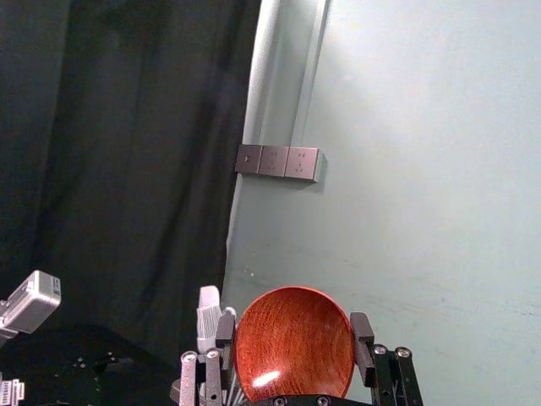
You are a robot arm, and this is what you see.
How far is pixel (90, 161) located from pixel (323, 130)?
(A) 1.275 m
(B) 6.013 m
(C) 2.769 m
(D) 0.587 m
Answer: D
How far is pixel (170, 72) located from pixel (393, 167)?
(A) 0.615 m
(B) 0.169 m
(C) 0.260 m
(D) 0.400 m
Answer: A
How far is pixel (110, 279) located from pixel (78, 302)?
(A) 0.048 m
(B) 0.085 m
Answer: B
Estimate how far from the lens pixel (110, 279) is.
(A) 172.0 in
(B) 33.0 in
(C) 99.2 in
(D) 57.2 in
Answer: B
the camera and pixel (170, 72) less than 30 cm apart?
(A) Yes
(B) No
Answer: B
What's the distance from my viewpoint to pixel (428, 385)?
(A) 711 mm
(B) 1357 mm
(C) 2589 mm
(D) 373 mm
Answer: A
